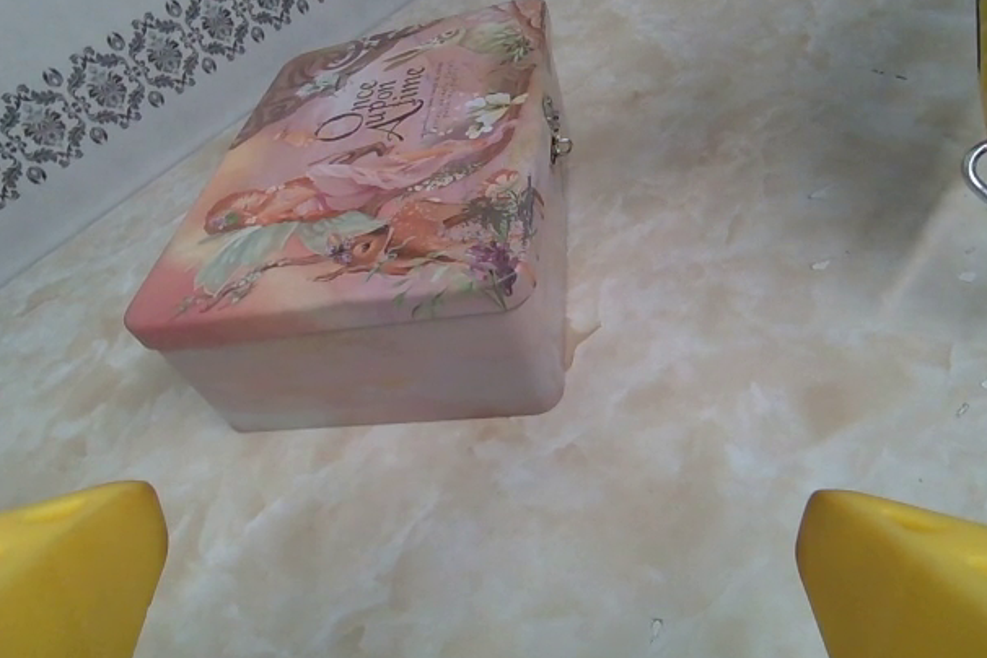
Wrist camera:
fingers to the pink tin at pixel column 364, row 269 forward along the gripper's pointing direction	155 mm.
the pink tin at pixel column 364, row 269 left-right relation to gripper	Left.
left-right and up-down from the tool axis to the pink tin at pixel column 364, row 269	Left by 44 mm / down by 30 mm.
